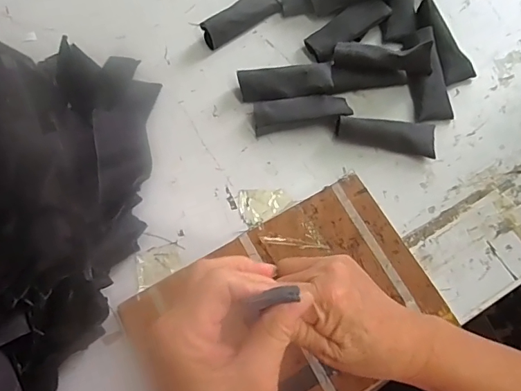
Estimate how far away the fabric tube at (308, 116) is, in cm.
48.6
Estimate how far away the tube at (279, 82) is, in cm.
49.4
